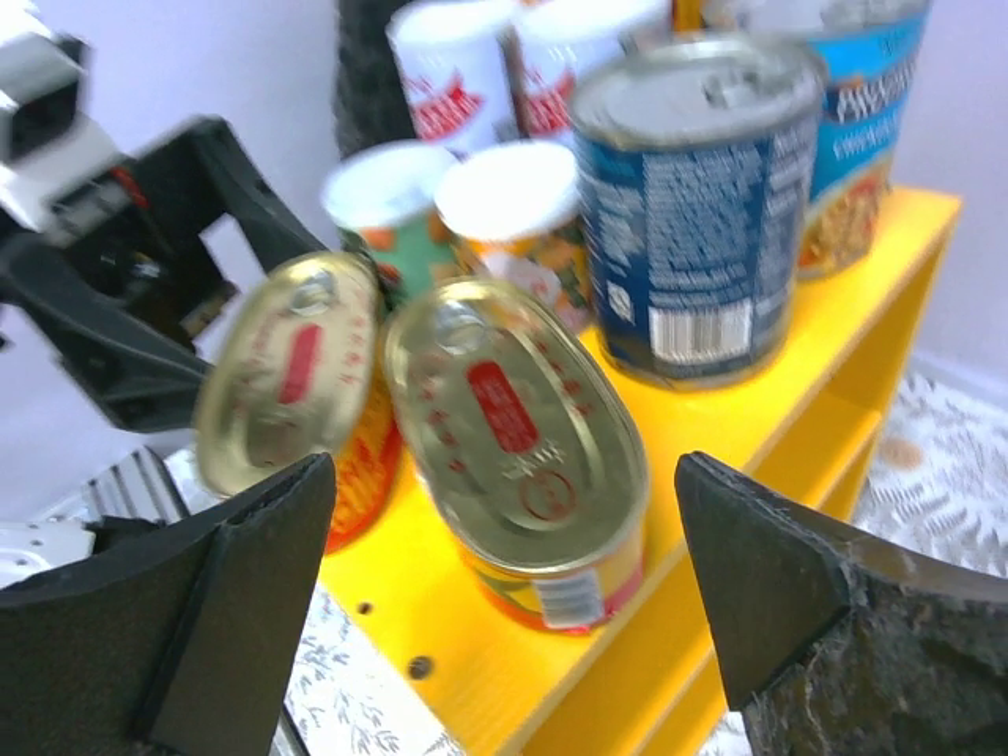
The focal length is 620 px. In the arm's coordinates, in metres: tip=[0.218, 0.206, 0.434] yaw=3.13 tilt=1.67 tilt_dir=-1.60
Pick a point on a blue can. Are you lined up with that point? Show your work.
Blue can: pixel (695, 133)
Spot straight below the gripper: (533, 545)
Gap right in the image ≈ 0.064 m
Gap up in the image ≈ 0.092 m
Image right, in the arm's axes = (cos(yaw), sin(yaw)) = (cos(3.13), sin(3.13)) = (-1.000, 0.012)
Image up, in the arm's axes = (-sin(yaw), cos(yaw)) = (-0.012, -1.000)
Move = gap right × image right + gap up × image up = 0.064 × (-1.000, 0.012) + 0.092 × (-0.012, -1.000) = (-0.065, -0.091) m
Target = tip + move = (0.218, 0.206) + (-0.065, -0.091) = (0.153, 0.115) m
Distance to move = √((-0.065)² + (-0.091)²) = 0.112 m
Lined up (within 0.02 m)? 0.112 ≥ 0.02, so no
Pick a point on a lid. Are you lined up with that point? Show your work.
Lid: pixel (523, 440)
Spot straight below the gripper: (533, 545)
Gap right in the image ≈ -0.002 m
Gap up in the image ≈ 0.041 m
Image right, in the arm's axes = (cos(yaw), sin(yaw)) = (cos(3.13), sin(3.13)) = (-1.000, 0.012)
Image up, in the arm's axes = (-sin(yaw), cos(yaw)) = (-0.012, -1.000)
Move = gap right × image right + gap up × image up = -0.002 × (-1.000, 0.012) + 0.041 × (-0.012, -1.000) = (0.002, -0.041) m
Target = tip + move = (0.218, 0.206) + (0.002, -0.041) = (0.220, 0.165) m
Distance to move = √(0.002² + (-0.041)²) = 0.041 m
Lined up (within 0.02 m)? 0.041 ≥ 0.02, so no
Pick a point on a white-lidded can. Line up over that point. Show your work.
White-lidded can: pixel (446, 43)
Spot straight below the gripper: (533, 545)
Gap right in the image ≈ -0.020 m
Gap up in the image ≈ 0.210 m
Image right, in the arm's axes = (cos(yaw), sin(yaw)) = (cos(3.13), sin(3.13)) = (-1.000, 0.012)
Image up, in the arm's axes = (-sin(yaw), cos(yaw)) = (-0.012, -1.000)
Move = gap right × image right + gap up × image up = -0.020 × (-1.000, 0.012) + 0.210 × (-0.012, -1.000) = (0.017, -0.210) m
Target = tip + move = (0.218, 0.206) + (0.017, -0.210) = (0.235, -0.004) m
Distance to move = √(0.017² + (-0.210)²) = 0.211 m
Lined up before moving (within 0.02 m)? 0.211 ≥ 0.02, so no
